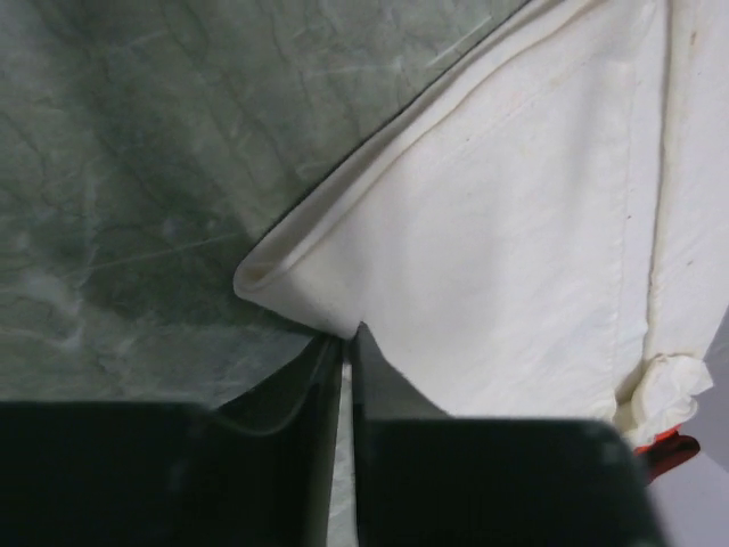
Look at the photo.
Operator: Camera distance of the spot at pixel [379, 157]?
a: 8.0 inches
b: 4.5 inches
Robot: b
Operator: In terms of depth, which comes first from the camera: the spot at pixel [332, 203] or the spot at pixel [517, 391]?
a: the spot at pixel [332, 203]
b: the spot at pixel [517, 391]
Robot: a
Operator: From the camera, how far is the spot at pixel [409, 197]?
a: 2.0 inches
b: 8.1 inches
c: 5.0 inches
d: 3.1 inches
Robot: c
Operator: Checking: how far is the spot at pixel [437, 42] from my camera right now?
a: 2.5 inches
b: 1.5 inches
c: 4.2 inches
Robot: c
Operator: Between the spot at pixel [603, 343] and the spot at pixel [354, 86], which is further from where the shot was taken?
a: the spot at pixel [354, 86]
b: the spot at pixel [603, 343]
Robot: b
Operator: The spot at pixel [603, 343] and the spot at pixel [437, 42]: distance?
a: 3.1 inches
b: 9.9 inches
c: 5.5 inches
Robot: b
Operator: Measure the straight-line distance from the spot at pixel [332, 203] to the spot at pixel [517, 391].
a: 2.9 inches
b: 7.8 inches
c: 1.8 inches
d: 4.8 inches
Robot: b
